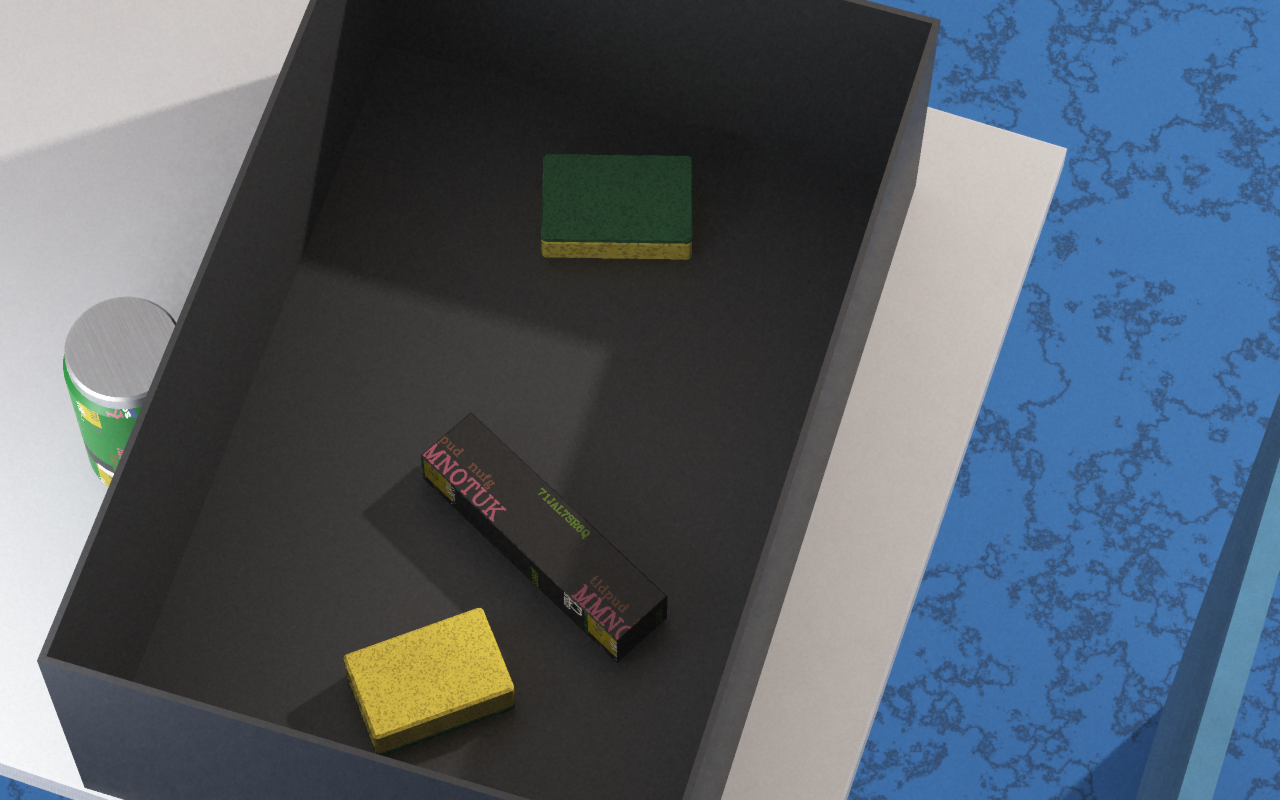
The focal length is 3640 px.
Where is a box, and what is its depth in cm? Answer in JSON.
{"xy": [544, 537], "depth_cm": 241.7}
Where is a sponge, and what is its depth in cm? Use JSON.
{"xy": [429, 682], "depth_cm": 237.4}
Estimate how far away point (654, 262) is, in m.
2.55
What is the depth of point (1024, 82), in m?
3.72
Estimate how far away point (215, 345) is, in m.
2.38
